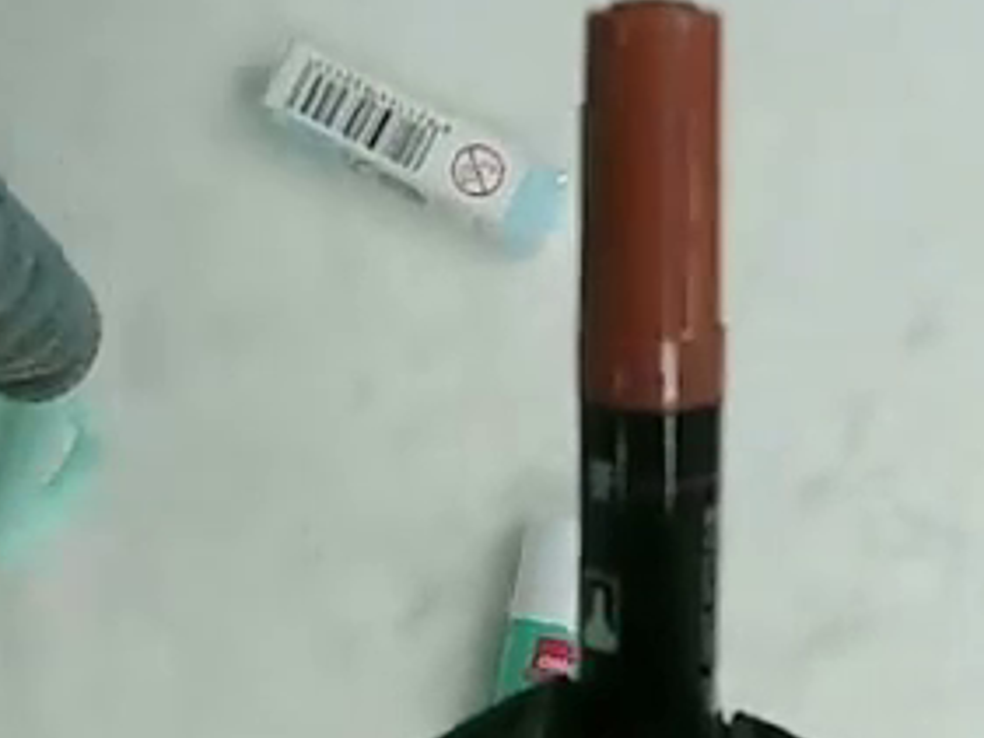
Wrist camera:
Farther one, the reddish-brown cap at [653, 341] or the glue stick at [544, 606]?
glue stick
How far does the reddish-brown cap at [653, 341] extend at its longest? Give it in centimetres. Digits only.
2.9
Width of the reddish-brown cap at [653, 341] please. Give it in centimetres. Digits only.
1.0
